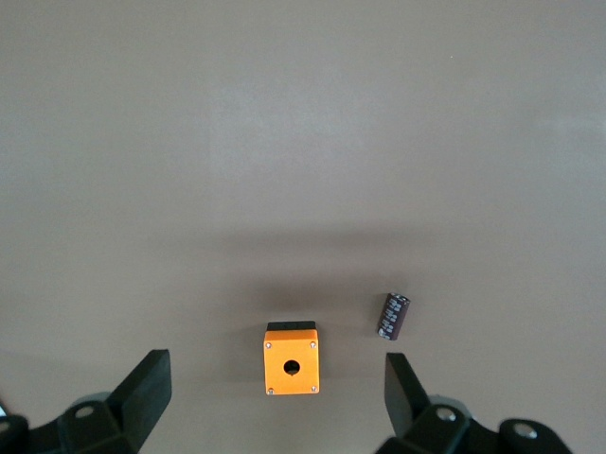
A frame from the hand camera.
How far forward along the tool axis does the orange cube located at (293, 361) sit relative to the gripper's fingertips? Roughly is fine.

32cm along the approach axis.

